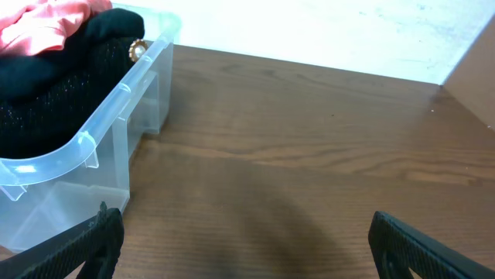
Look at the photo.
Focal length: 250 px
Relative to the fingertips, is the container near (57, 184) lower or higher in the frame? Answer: Higher.
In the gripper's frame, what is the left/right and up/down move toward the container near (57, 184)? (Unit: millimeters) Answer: 120 millimeters left and 22 millimeters down.
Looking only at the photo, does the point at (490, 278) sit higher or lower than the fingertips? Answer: Lower.
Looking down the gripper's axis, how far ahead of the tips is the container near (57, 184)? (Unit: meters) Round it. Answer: Approximately 0.06 meters.
